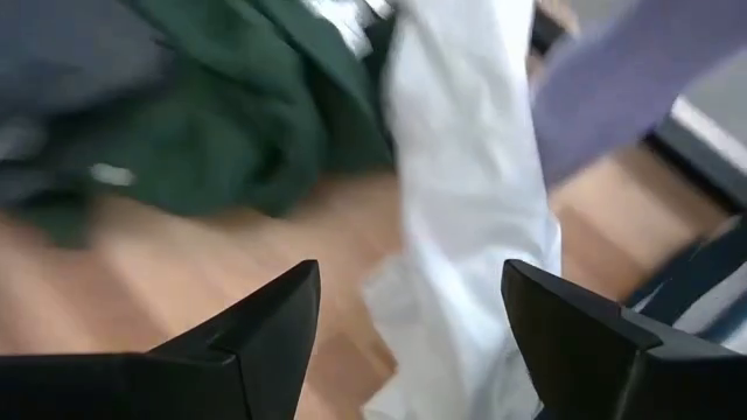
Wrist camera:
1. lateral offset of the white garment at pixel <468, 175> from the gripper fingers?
0.038 m to the right
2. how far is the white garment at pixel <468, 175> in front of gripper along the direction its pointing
0.107 m
